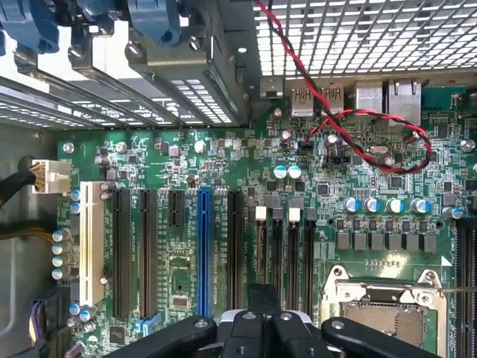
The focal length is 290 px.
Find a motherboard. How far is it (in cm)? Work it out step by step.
Location: (176, 218)
Edge pixels: (58, 222), (464, 221)
Span in pixels = √((464 - 58)² + (222 - 221)²) = 406 px
Actual span ≈ 27.7 cm
Depth = focal length × actual span / span in pixels = 290 × 27.7 / 406 = 19.8 cm
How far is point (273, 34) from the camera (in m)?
0.115
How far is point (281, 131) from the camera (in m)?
0.186
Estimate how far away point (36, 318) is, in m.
0.187
